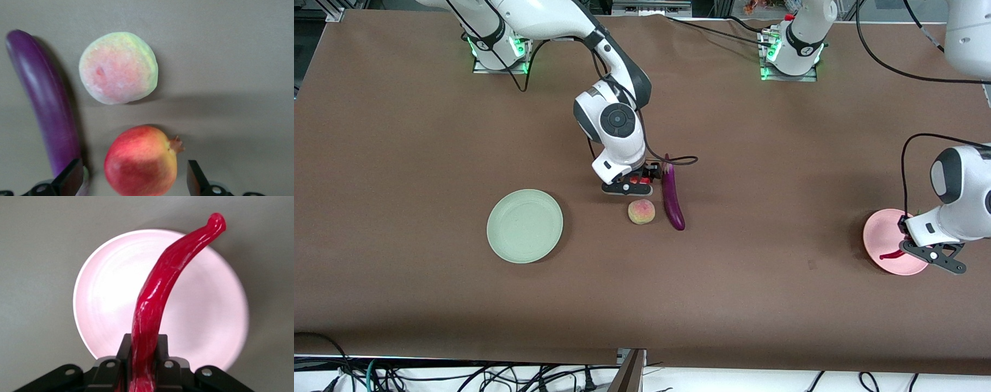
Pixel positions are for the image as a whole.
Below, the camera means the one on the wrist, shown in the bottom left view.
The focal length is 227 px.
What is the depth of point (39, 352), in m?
0.329
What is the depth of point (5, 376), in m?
0.355
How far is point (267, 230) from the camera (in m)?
0.232
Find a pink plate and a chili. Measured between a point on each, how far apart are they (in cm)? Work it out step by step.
Pink plate: at (96, 294), depth ≈ 27.7 cm
Chili: at (163, 288), depth ≈ 13.9 cm
Gap in the image plane ≈ 8.3 cm
Depth gap = 27.7 - 13.9 = 13.8 cm
Distance = √(gap in the image plane² + depth gap²) = √(8.3² + 13.8²) = 16.1 cm
